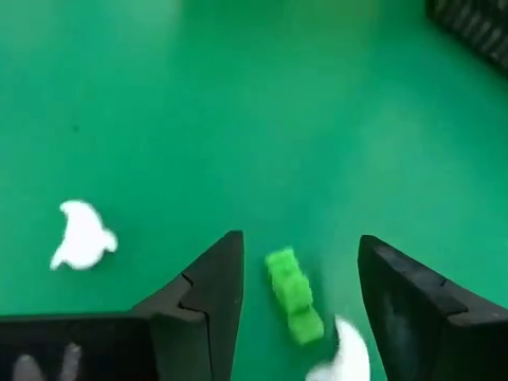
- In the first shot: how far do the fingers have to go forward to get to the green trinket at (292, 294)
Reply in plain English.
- 0.018 m from the fingertips.
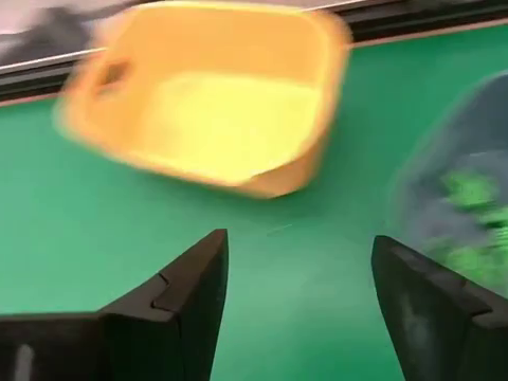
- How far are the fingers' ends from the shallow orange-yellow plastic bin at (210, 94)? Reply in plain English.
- Looks like 0.182 m.
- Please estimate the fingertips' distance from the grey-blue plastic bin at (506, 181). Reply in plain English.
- Roughly 0.145 m.
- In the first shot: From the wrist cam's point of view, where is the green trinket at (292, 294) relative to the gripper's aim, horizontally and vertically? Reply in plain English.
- I'd say 0.002 m left and 0.030 m down.
